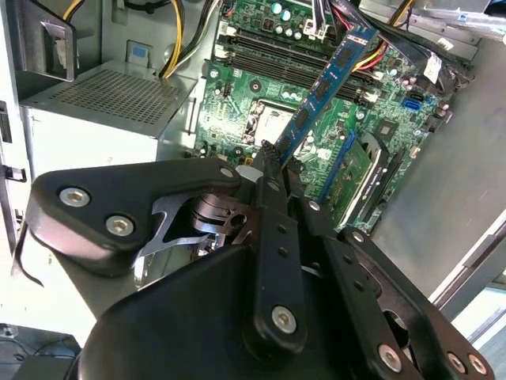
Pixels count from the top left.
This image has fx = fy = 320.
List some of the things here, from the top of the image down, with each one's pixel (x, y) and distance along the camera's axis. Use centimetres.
1. yellow cable: [177, 49], 27.8 cm
2. green expansion card: [267, 55], 29.6 cm
3. blue cable: [332, 175], 35.2 cm

